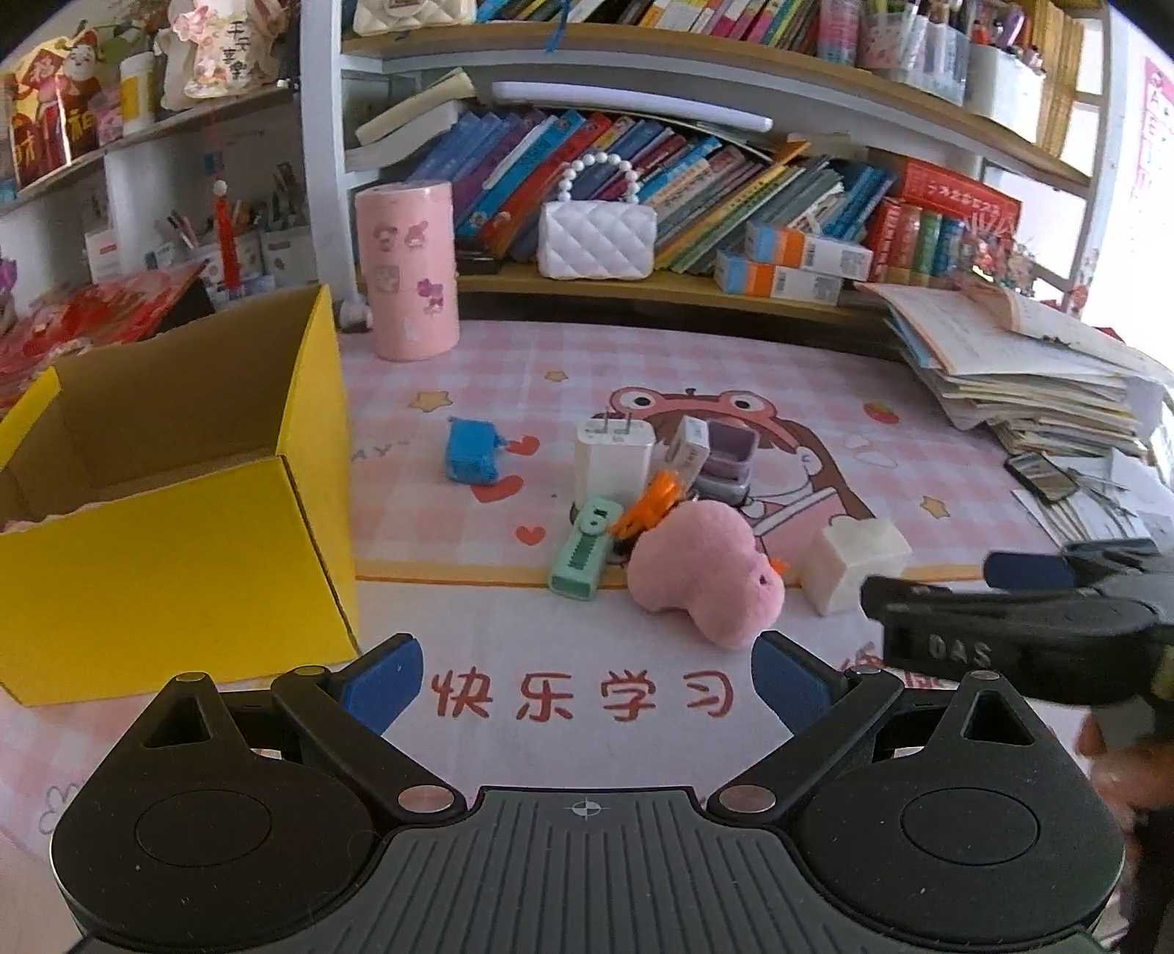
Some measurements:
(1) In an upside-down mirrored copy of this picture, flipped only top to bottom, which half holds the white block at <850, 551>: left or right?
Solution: right
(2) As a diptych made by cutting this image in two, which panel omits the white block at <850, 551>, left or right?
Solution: left
